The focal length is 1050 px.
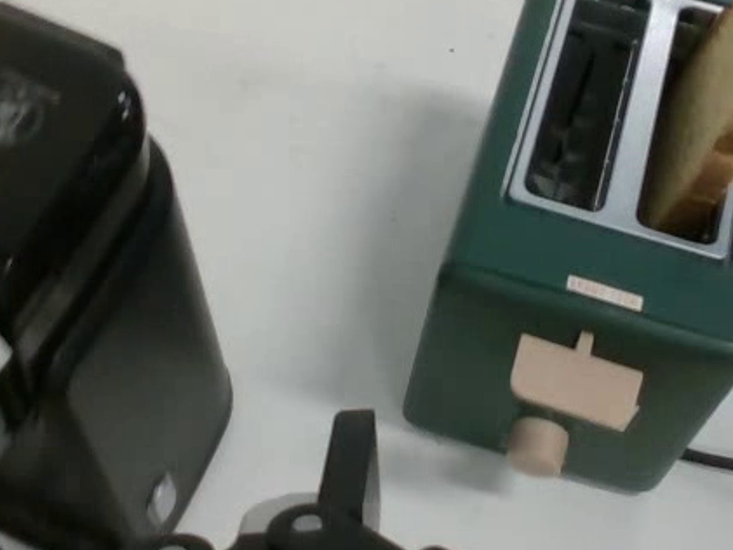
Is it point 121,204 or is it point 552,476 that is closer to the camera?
point 121,204

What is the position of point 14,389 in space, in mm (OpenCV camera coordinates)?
(-101, 33, 313)

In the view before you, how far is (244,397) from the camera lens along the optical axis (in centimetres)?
54.3

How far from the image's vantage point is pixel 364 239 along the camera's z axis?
1.974 ft

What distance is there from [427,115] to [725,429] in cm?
26.1

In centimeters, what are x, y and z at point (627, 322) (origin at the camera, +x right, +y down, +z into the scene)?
(10.1, 1.9, 40.2)

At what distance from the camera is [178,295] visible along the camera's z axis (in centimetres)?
40.8

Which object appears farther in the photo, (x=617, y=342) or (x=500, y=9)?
(x=500, y=9)

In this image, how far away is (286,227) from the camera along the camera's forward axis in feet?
1.98

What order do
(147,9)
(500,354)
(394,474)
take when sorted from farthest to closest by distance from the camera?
(147,9), (394,474), (500,354)

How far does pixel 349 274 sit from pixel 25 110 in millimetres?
295

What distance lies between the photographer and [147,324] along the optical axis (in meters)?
0.39

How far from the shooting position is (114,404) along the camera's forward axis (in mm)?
376

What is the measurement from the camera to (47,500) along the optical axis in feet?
1.44

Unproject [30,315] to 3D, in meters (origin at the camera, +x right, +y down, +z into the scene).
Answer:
(-0.094, 0.012, 0.303)

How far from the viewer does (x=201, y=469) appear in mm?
512

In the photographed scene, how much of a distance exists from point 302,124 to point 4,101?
0.34 metres

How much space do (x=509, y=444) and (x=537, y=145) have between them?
0.14m

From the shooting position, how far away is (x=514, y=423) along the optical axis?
1.585ft

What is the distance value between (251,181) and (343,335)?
11.5cm

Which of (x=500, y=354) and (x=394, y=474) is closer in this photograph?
(x=500, y=354)

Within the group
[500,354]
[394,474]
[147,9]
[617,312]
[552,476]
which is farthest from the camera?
[147,9]

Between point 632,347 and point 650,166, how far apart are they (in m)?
0.14
